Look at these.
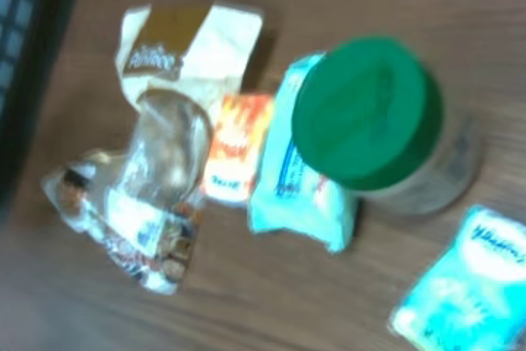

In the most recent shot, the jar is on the right.
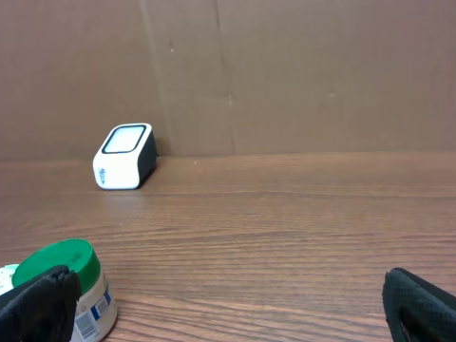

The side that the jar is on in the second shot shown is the left.
